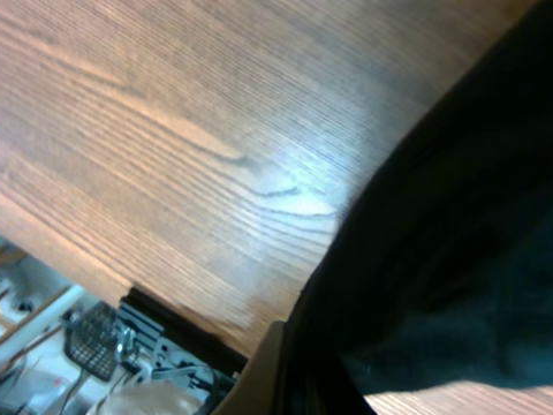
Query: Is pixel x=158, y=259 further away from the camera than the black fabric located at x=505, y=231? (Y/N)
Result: Y
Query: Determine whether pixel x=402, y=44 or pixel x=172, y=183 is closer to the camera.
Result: Pixel x=402, y=44
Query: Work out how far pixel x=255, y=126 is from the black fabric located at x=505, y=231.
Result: About 0.15 metres
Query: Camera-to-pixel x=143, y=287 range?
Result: About 0.37 metres
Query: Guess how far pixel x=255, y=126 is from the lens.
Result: About 0.23 metres
